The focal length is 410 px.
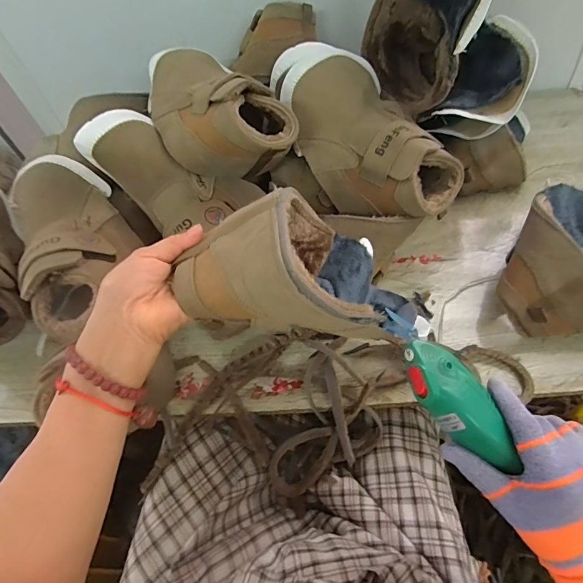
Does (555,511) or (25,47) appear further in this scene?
(25,47)

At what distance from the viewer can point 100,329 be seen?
0.312 meters

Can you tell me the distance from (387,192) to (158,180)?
299 mm

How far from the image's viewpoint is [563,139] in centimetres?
72.8

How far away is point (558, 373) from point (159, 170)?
1.878ft

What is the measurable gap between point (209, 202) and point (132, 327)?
10.44 inches

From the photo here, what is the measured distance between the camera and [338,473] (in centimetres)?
53.4

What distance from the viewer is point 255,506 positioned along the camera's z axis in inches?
20.92

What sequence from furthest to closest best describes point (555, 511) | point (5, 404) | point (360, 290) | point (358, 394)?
point (5, 404), point (358, 394), point (360, 290), point (555, 511)

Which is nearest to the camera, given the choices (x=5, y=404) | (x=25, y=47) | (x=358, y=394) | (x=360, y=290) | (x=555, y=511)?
(x=555, y=511)

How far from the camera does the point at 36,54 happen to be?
804 millimetres

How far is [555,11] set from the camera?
0.694 m

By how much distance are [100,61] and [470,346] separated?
873 mm

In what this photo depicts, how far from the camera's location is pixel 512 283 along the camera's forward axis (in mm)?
497

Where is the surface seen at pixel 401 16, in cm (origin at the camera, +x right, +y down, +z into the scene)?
(16.1, -40.3, 58.0)

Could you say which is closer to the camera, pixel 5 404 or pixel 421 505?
pixel 421 505

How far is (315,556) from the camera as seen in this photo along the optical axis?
16.18 inches

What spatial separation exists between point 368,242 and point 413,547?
341mm

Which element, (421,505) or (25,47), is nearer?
(421,505)

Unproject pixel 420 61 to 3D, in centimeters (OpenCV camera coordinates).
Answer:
(21.9, -39.1, 67.3)

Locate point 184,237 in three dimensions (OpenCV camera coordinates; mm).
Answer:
(-93, -48, 360)

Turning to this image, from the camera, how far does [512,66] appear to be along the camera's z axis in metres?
0.522

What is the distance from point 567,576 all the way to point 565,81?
2.852 feet
